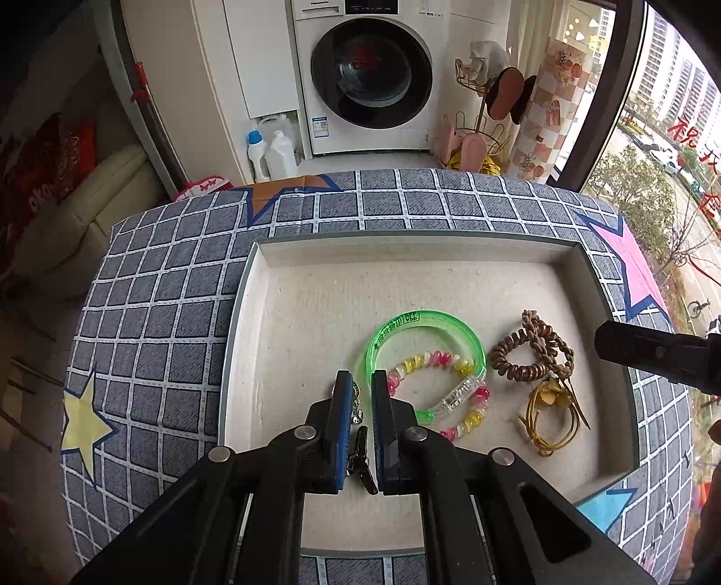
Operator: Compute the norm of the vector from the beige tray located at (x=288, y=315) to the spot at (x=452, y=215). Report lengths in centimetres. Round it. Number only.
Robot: 18
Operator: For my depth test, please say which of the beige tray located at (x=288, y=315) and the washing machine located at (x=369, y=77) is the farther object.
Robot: washing machine
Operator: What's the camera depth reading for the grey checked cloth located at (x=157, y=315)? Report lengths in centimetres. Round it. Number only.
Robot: 21
